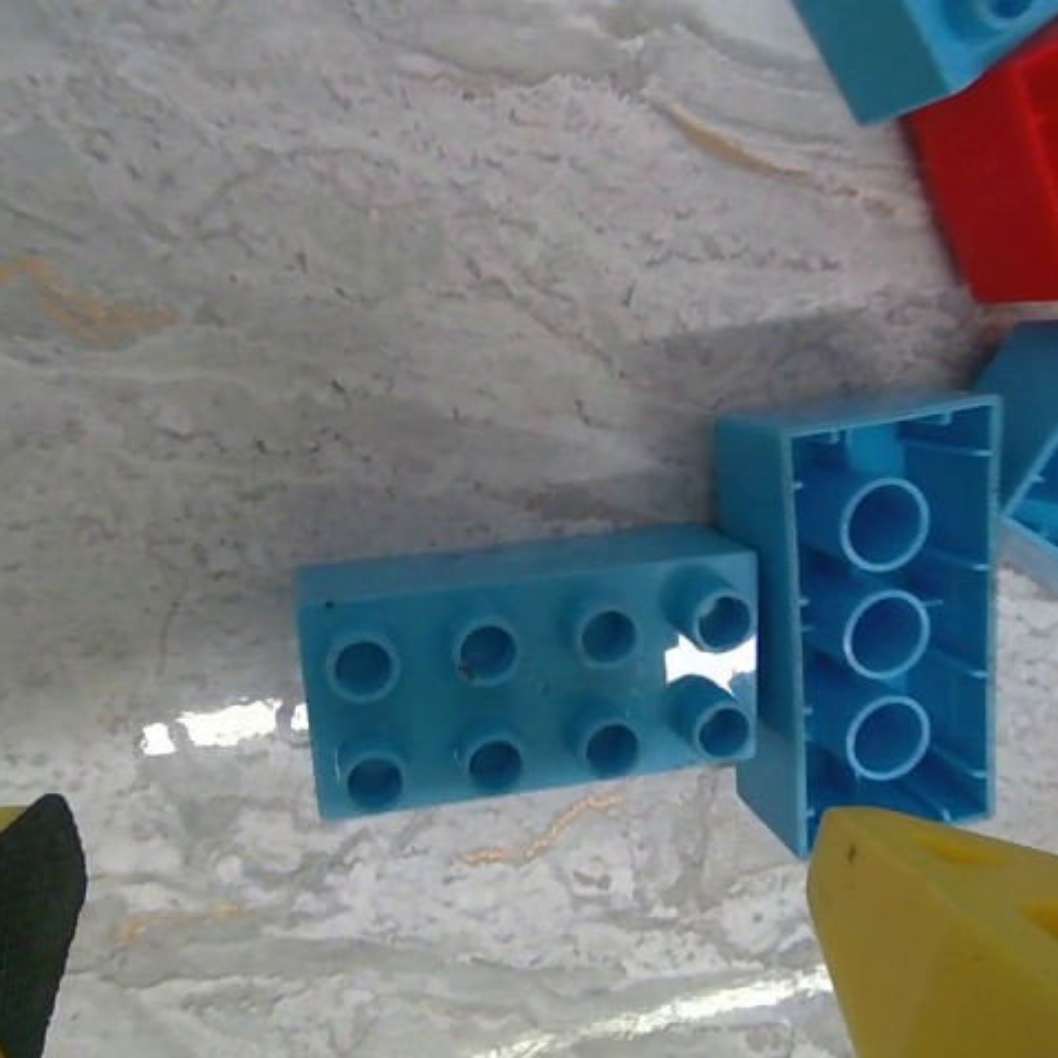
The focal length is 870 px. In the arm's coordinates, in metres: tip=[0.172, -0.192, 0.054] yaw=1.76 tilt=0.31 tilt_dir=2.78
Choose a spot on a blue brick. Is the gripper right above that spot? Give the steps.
Blue brick: pixel (902, 56)
Going straight down, the gripper lands at: (408, 760)
Offset right in the picture ≈ 0.067 m
Offset up in the picture ≈ 0.091 m
Picture right, in the arm's axes = (cos(yaw), sin(yaw)) = (cos(1.76), sin(1.76)) = (-0.188, 0.982)
Picture up, in the arm's axes = (-sin(yaw), cos(yaw)) = (-0.982, -0.188)
Move = offset right · picture right + offset up · picture up = 0.067 · (-0.188, 0.982) + 0.091 · (-0.982, -0.188) = (-0.102, 0.049) m
New position = tip + move = (0.172, -0.192) + (-0.102, 0.049) = (0.070, -0.143) m
Length of the move = √((-0.102)² + 0.049²) = 0.113 m
Lined up (within 0.02 m)? 0.113 ≥ 0.02, so no
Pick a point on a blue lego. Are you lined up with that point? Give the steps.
Blue lego: pixel (578, 660)
Going straight down, the gripper lands at: (408, 760)
Offset right in the picture ≈ 0.024 m
Offset up in the picture ≈ 0.013 m
Picture right, in the arm's axes = (cos(yaw), sin(yaw)) = (cos(1.76), sin(1.76)) = (-0.188, 0.982)
Picture up, in the arm's axes = (-sin(yaw), cos(yaw)) = (-0.982, -0.188)
Move = offset right · picture right + offset up · picture up = 0.024 · (-0.188, 0.982) + 0.013 · (-0.982, -0.188) = (-0.017, 0.021) m
New position = tip + move = (0.172, -0.192) + (-0.017, 0.021) = (0.155, -0.171) m
Length of the move = √((-0.017)² + 0.021²) = 0.027 m
Lined up (within 0.02 m)? 0.027 ≥ 0.02, so no
